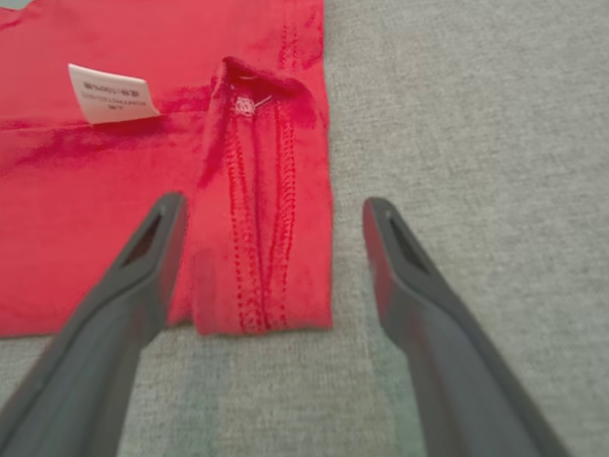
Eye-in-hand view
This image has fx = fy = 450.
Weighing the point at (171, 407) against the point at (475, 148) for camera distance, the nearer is the point at (171, 407).
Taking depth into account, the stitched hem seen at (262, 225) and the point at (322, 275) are 2.6 cm apart.
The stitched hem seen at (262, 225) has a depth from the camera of 14.0 cm.
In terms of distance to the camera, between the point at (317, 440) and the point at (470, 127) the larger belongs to the point at (470, 127).
